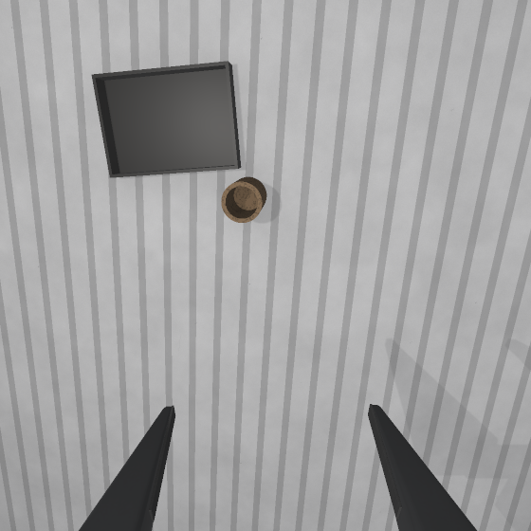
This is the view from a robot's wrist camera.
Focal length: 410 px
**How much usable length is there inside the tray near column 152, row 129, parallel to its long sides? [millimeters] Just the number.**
116

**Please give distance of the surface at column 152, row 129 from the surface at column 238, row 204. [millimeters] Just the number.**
106

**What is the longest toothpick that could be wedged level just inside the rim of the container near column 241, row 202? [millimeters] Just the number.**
28

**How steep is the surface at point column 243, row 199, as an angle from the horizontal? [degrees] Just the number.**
0

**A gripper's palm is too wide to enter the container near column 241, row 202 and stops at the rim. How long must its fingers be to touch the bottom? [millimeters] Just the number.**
46

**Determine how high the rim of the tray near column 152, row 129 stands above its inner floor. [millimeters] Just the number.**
17

